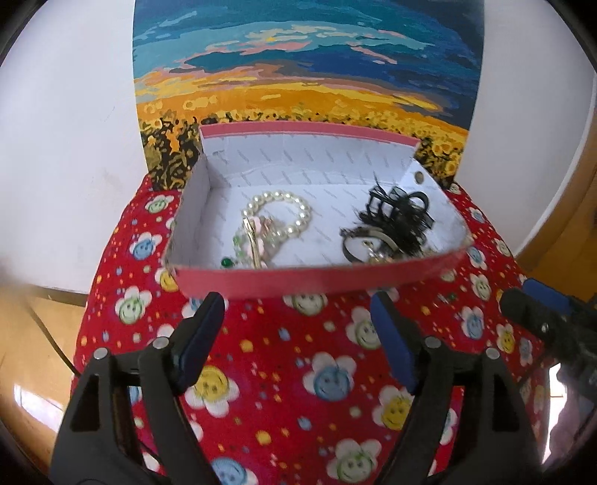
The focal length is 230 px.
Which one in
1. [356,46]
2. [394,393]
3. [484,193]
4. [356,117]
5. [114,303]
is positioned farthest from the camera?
[484,193]

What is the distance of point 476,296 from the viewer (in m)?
0.190

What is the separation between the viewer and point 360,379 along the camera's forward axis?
14.2cm

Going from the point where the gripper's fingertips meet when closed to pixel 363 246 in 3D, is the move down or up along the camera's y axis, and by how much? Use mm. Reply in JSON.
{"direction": "up", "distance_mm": 26}

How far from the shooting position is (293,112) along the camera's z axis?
242 mm

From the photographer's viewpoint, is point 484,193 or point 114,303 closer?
point 114,303

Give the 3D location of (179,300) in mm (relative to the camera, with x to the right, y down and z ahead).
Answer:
(-100, 53, 174)

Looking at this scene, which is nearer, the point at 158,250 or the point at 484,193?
the point at 158,250

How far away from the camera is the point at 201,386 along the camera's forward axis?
0.129 m

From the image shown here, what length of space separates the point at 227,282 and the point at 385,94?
280 mm

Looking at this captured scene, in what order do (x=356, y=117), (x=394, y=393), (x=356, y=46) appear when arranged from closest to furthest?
(x=394, y=393) < (x=356, y=46) < (x=356, y=117)

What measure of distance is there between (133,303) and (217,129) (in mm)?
199

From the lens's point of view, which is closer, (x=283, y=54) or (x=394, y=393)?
(x=394, y=393)

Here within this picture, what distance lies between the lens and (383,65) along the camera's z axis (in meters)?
0.206

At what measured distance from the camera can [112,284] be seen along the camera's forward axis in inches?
6.79

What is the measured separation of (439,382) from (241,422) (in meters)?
0.133

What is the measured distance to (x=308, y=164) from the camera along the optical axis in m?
0.279

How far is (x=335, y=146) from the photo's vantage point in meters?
0.259

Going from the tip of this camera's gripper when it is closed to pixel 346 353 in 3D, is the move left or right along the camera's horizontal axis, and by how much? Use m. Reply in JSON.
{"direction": "right", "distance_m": 0.040}

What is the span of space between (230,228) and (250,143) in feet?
0.331

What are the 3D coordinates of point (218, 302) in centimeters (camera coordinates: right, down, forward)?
(-3.7, 3.1, 10.3)

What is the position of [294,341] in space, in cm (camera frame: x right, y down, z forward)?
(0.0, 7.8, 16.2)

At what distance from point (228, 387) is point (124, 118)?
370 millimetres

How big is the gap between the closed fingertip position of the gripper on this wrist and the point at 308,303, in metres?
0.058

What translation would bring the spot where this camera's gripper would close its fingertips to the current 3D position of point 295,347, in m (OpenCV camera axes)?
(0.001, 0.047, 0.028)

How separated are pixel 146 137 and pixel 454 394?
1.413ft

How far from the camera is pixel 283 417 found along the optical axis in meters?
0.122
